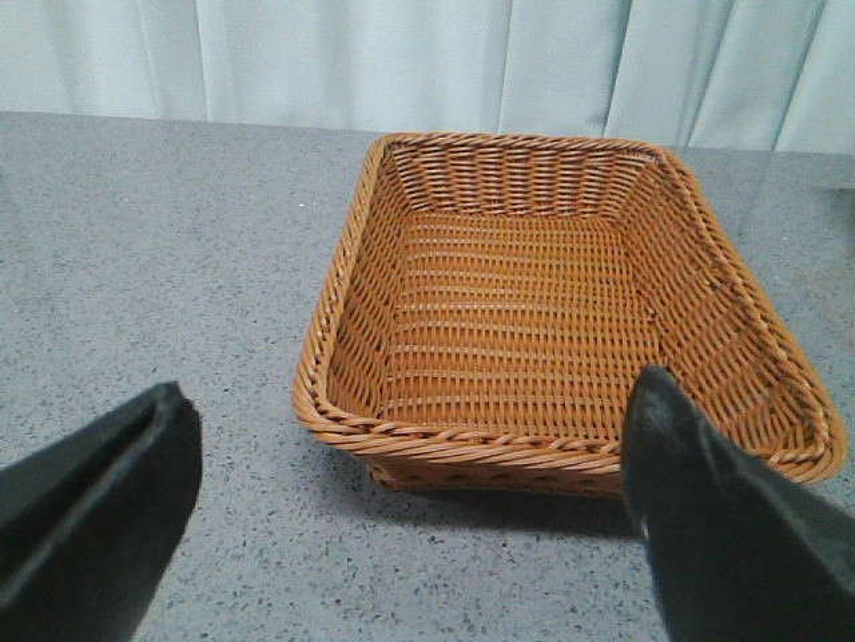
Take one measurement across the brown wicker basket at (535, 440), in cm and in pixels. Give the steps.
Real size ≈ 24.1 cm
Opposite edges: (316, 306), (782, 323)
Size in pixels = sqrt((782 - 316)^2 + (323 - 306)^2) = 466 px
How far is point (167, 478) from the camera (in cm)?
8.9
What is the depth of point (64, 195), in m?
0.565
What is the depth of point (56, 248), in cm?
49.7
